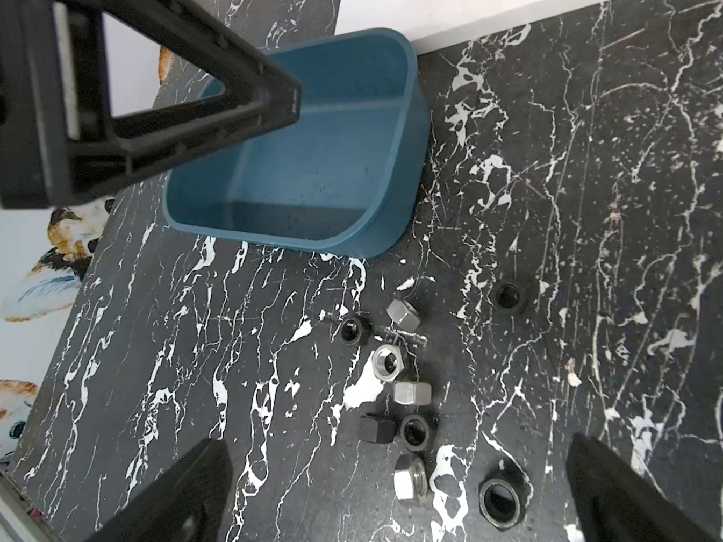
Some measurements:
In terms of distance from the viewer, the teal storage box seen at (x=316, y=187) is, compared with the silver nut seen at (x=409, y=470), farther.
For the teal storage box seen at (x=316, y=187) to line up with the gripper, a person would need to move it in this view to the right.
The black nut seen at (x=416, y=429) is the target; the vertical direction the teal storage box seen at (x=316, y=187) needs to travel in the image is down.
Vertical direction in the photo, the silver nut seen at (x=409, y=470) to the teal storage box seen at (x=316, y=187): up.
